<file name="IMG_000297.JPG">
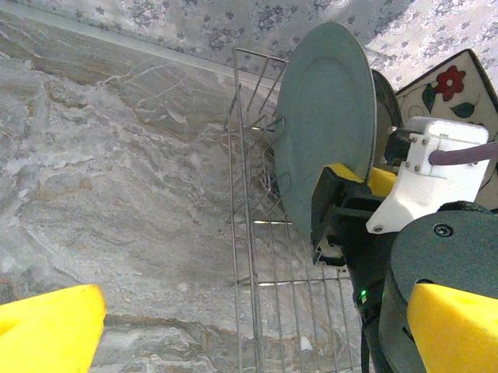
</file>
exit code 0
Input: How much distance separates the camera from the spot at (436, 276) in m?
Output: ~0.105 m
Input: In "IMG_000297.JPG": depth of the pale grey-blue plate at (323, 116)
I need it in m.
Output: ~0.327 m
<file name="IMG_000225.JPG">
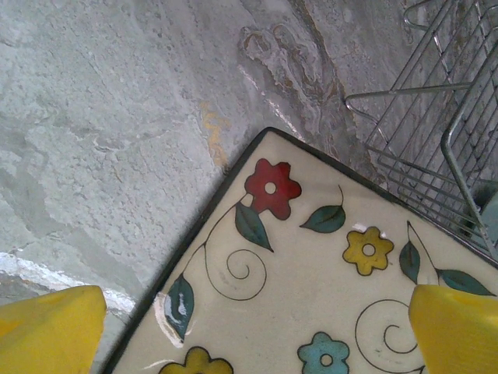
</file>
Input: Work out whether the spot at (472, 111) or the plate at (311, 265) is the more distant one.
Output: The spot at (472, 111)
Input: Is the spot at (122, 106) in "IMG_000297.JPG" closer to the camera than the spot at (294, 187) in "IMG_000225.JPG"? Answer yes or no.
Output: No
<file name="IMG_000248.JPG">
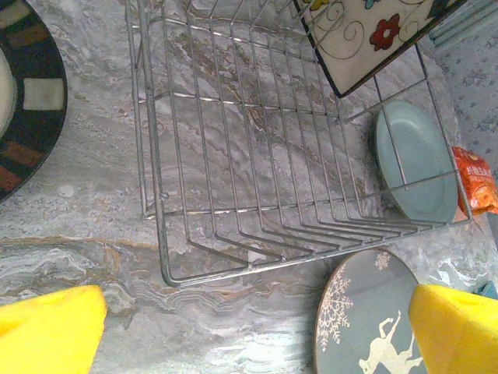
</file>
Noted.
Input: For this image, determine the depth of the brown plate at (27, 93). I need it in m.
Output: ~0.223 m
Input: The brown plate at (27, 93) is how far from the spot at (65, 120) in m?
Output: ~0.032 m
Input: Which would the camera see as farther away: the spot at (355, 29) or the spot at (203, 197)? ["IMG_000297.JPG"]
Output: The spot at (355, 29)
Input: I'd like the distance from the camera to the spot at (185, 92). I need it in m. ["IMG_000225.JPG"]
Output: ~0.191 m
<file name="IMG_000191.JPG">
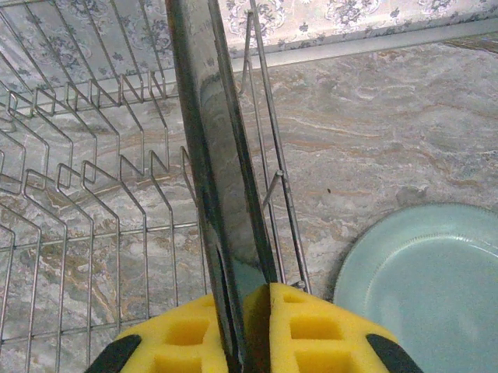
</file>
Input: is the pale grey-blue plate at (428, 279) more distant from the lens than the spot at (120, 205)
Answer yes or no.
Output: No
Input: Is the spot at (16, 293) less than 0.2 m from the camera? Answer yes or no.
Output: No
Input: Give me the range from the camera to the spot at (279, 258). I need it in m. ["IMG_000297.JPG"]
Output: ~0.431 m
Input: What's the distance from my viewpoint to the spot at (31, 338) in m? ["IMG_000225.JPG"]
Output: ~0.065 m
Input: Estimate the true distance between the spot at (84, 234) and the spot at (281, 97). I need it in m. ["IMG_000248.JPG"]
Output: ~0.273 m
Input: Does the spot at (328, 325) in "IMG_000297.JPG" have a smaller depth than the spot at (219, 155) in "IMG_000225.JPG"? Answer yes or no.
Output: No
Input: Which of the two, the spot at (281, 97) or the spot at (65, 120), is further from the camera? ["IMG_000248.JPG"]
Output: The spot at (281, 97)
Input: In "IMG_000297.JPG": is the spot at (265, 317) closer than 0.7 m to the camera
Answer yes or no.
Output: Yes
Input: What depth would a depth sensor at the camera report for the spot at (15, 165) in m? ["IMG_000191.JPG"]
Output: ~0.342 m
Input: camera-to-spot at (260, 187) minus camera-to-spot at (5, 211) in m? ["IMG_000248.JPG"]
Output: ~0.124 m
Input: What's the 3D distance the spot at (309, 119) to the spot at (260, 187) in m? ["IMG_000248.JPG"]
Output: ~0.133 m
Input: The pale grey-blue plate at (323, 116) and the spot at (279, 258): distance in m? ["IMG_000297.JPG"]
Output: ~0.208 m
